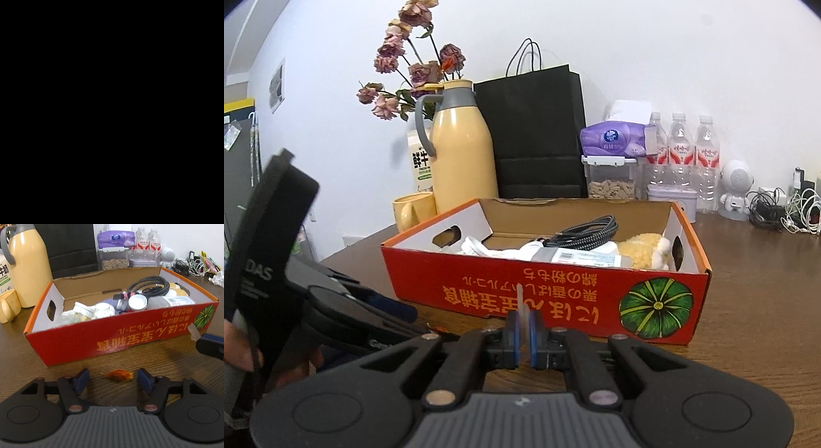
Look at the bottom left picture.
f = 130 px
- depth reading for the table at column 11, row 354 (cm): 21
- distance from camera to the orange wrapper at column 118, row 375 (cm): 16
- Euclidean distance the table at column 11, row 354 to the orange wrapper at column 118, row 375 (cm): 22
- closer to camera (point column 186, row 289 vs point column 68, row 272): point column 186, row 289
- point column 152, row 425 compared to point column 157, row 282, nearer: point column 152, row 425
- point column 126, row 262 → point column 157, row 282 length (cm): 27
- lens-to-point column 62, row 383 distance (cm): 9
- deeper of point column 27, row 360 and point column 126, row 262: point column 126, row 262
